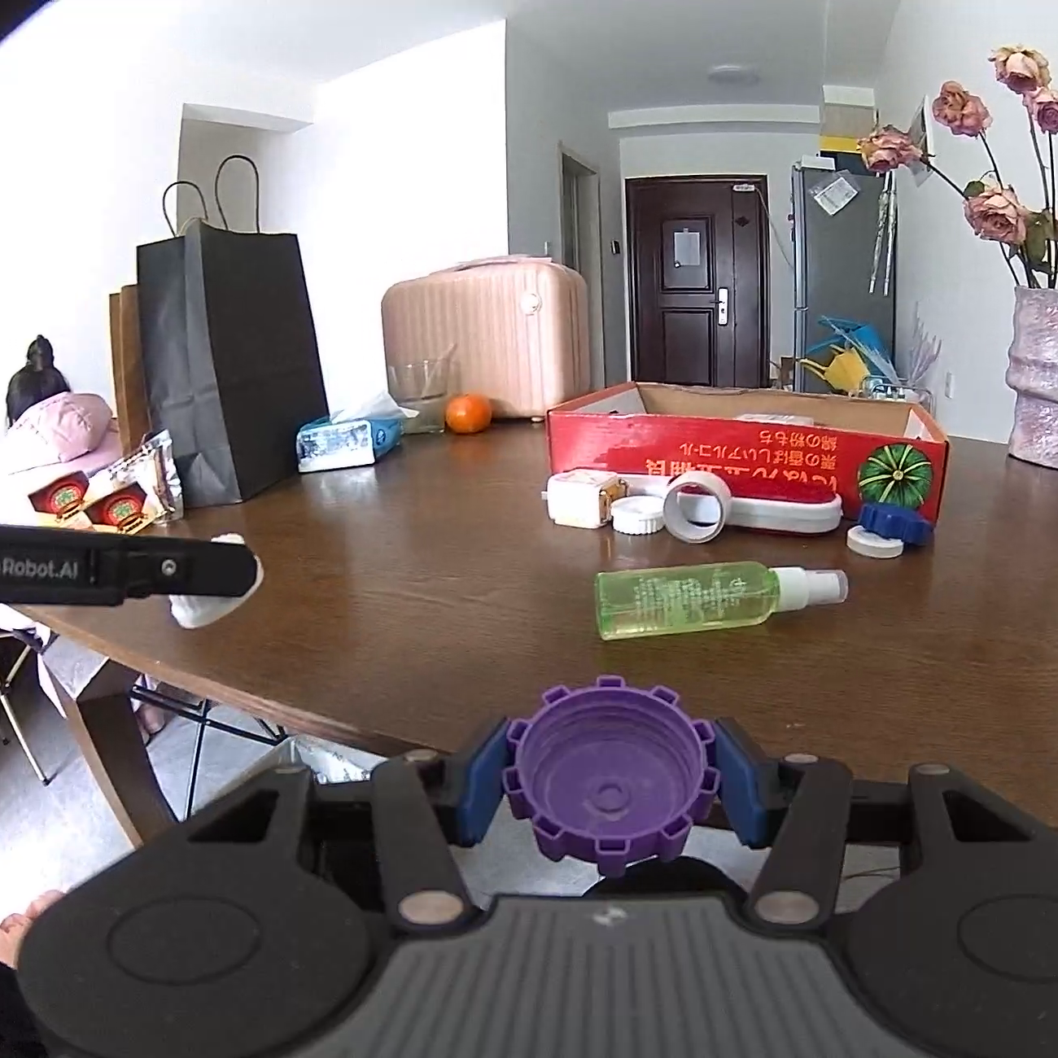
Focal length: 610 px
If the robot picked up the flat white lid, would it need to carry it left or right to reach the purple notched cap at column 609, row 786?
Left
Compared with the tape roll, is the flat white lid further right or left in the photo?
Right
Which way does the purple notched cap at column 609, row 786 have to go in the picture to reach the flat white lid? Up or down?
Up
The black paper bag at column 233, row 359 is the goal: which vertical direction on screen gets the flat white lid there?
Up
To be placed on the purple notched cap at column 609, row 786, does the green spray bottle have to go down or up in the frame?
Down
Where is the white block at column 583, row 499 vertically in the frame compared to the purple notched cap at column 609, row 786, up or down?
Up
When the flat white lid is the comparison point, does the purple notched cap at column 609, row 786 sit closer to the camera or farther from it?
Closer
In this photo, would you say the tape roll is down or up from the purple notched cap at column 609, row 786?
Up
